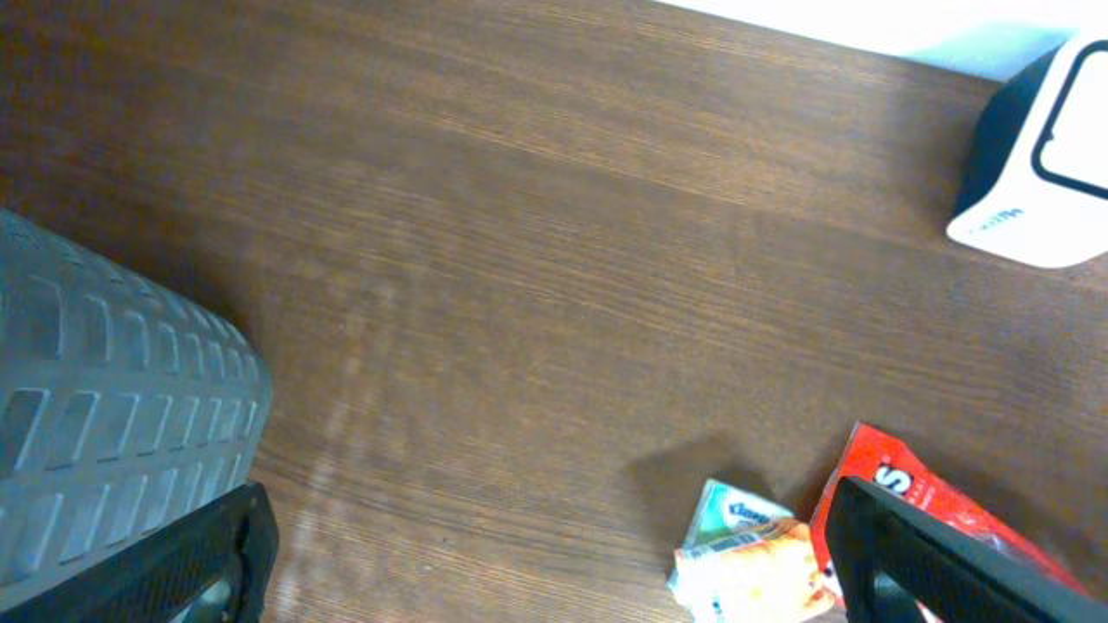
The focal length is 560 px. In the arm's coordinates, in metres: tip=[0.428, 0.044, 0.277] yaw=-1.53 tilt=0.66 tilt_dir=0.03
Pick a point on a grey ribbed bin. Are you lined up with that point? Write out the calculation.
Grey ribbed bin: at (135, 386)
Going straight down, the gripper lands at: (550, 450)
Error right in the picture ≈ -0.168 m
Error up in the picture ≈ 0.029 m
Picture right, in the arm's axes = (cos(yaw), sin(yaw)) = (cos(-1.53), sin(-1.53)) = (0.041, -0.999)
Picture up, in the arm's axes = (-sin(yaw), cos(yaw)) = (0.999, 0.041)
Move = error right * picture right + error up * picture up = -0.168 * (0.041, -0.999) + 0.029 * (0.999, 0.041) = (0.022, 0.169) m
Target = tip + move = (0.428, 0.044) + (0.022, 0.169) = (0.450, 0.213) m
Distance to move = sqrt(0.022^2 + 0.169^2) = 0.170 m
Lined up (within 0.02 m)? 0.170 >= 0.02, so no
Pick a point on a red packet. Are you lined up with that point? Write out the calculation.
Red packet: at (878, 459)
Going straight down, the gripper lands at: (550, 450)
Error right in the picture ≈ 0.216 m
Error up in the picture ≈ -0.005 m
Picture right, in the arm's axes = (cos(yaw), sin(yaw)) = (cos(-1.53), sin(-1.53)) = (0.041, -0.999)
Picture up, in the arm's axes = (-sin(yaw), cos(yaw)) = (0.999, 0.041)
Move = error right * picture right + error up * picture up = 0.216 * (0.041, -0.999) + (-0.005) * (0.999, 0.041) = (0.004, -0.216) m
Target = tip + move = (0.428, 0.044) + (0.004, -0.216) = (0.432, -0.172) m
Distance to move = sqrt(0.004^2 + (-0.216)^2) = 0.216 m
Lined up (within 0.02 m)? 0.216 >= 0.02, so no
